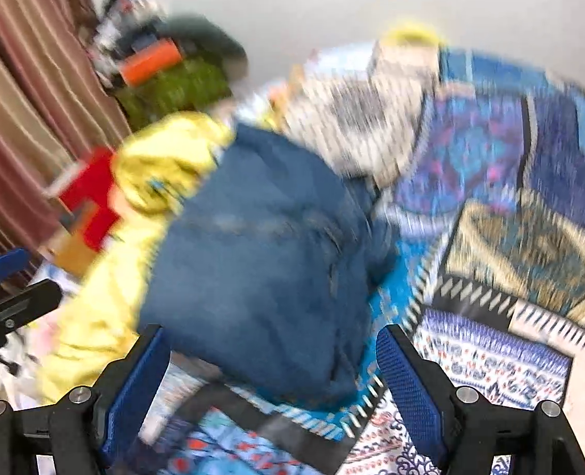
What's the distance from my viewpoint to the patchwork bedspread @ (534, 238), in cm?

Its depth is about 27.9 centimeters.

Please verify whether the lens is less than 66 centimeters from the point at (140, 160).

yes

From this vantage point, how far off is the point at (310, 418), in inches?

Somewhere near 9.6 inches.

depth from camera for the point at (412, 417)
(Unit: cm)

Around 8.0 centimeters.

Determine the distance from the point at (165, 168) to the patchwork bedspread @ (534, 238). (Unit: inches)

I'd say 20.1 inches.

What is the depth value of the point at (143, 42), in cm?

Somewhere near 110.3 centimeters.

